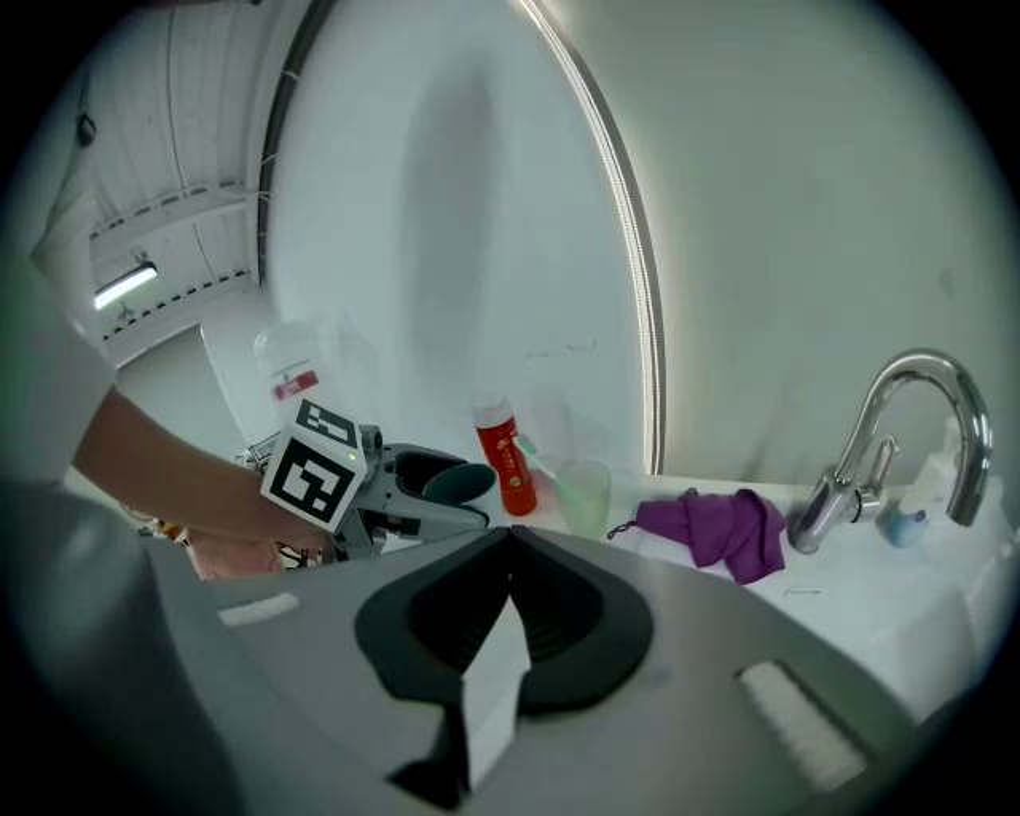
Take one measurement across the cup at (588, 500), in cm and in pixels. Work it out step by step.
Real size ~ 6.8 cm
Endpoints: (558, 500), (608, 500)
Size in the image = 608 - 558 = 50 px
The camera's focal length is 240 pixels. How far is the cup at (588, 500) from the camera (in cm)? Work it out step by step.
Depth = focal length * real size / size in the image = 240 * 6.8 / 50 = 32.6 cm
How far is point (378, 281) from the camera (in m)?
0.552
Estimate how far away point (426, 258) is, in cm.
42.3
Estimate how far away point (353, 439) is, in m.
0.172
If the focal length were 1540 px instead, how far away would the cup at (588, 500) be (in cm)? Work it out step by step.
Depth = focal length * real size / size in the image = 1540 * 6.8 / 50 = 209.4 cm
